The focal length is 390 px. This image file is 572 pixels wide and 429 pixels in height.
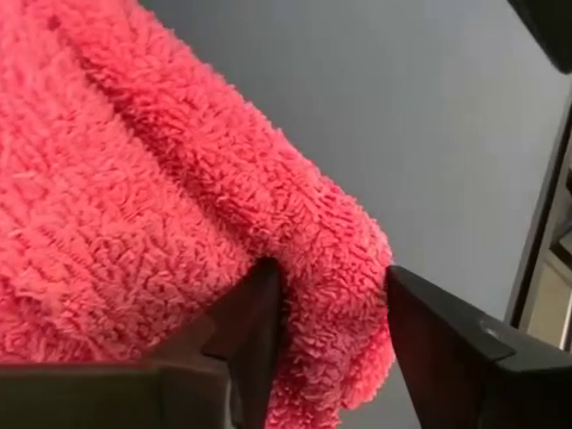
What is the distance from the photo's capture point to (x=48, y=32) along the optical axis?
0.284 ft

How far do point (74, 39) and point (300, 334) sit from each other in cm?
8.9

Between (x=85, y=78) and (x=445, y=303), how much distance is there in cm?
9.5

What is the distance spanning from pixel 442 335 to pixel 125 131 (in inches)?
3.28

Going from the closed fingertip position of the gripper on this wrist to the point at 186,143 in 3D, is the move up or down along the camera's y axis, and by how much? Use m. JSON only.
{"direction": "up", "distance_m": 0.038}

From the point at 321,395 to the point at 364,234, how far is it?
0.145 ft

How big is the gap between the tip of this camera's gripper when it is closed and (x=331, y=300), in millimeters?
10

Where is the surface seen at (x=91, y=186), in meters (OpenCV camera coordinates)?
(-0.044, -0.006, 0.088)

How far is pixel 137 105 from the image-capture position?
0.093m

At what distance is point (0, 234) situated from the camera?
0.078m

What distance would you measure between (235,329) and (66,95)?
0.065 m

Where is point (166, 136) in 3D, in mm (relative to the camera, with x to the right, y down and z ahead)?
(-29, -19, 94)

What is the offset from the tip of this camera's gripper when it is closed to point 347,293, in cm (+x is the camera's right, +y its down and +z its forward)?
(0.3, 0.0, -0.9)

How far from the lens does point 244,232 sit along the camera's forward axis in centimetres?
9.9

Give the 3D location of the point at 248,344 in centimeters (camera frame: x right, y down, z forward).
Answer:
(-0.7, 2.3, 6.9)

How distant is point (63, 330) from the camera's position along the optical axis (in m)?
0.083

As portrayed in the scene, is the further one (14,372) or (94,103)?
(94,103)

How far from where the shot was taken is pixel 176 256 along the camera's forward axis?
0.092m

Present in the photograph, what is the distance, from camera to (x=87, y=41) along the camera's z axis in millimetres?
89

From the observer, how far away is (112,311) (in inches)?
3.45

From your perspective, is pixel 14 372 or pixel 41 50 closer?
pixel 14 372

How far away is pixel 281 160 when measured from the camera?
10.2cm

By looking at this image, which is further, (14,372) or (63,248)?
(63,248)

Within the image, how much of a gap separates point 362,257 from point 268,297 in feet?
0.096

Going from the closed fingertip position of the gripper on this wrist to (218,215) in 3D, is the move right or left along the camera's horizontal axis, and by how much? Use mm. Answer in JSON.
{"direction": "left", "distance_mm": 30}
